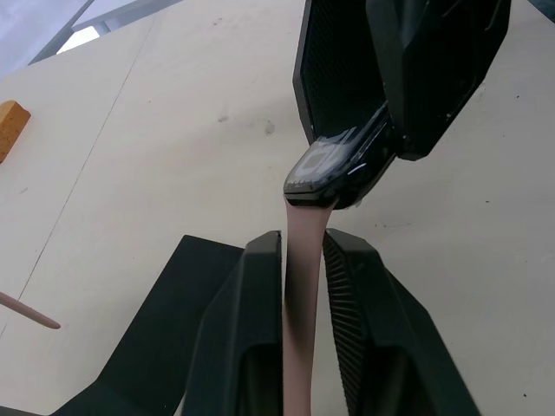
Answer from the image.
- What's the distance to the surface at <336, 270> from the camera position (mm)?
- Roughly 81 mm.
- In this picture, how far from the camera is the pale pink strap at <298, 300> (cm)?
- Looks like 8.7 cm.
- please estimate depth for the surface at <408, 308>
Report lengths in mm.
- Its depth is about 65 mm.
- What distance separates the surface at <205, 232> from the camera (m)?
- Close to 0.213 m.
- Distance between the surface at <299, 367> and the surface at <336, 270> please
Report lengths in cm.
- I get 3.0 cm.
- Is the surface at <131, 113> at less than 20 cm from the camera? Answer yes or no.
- No
